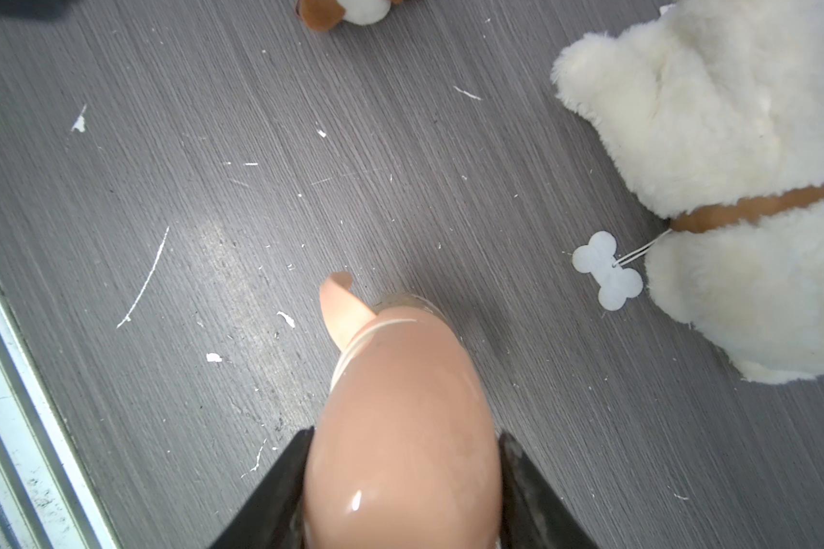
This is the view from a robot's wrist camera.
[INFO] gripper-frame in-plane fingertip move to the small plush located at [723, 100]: right 6.3 in, up 3.3 in
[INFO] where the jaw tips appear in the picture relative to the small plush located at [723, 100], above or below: below
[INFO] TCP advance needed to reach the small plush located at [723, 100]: 5.0 in
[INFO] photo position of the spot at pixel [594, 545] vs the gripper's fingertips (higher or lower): lower
